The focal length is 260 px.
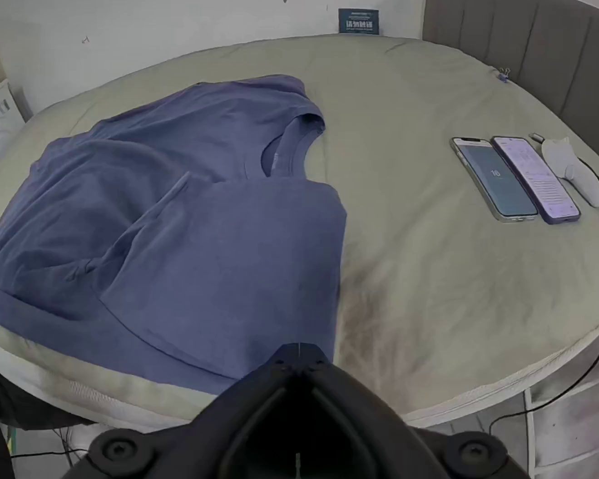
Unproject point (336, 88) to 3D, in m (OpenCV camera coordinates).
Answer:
(0.065, -0.264, 0.399)

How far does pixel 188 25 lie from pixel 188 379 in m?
1.25

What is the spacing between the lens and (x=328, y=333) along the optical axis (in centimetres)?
16.8

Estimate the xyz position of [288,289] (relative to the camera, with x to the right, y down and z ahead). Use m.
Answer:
(-0.008, 0.036, 0.181)

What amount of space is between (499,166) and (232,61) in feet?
2.26

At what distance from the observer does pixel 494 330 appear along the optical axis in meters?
0.15

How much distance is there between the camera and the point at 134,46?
0.79m

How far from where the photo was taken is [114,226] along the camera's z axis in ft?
0.78

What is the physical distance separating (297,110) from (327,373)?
1.058ft

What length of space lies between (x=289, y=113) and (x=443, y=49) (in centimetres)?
67.5

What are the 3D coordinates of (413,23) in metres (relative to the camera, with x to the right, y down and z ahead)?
(0.501, -0.950, 0.798)

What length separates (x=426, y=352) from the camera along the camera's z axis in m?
0.15

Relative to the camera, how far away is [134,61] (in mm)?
846

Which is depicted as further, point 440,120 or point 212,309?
point 440,120

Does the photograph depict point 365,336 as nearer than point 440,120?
Yes

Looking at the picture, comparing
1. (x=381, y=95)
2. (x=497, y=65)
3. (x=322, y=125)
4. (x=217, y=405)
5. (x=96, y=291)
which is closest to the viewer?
(x=217, y=405)

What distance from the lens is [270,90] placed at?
1.183 ft

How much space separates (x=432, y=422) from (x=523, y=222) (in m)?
0.22

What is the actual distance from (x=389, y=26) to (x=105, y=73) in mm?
1357

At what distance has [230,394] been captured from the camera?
0.235 feet

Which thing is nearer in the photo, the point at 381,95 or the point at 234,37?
the point at 381,95

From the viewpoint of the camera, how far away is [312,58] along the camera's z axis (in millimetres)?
537

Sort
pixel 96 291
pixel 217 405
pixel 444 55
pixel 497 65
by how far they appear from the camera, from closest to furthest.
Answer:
pixel 217 405, pixel 96 291, pixel 497 65, pixel 444 55
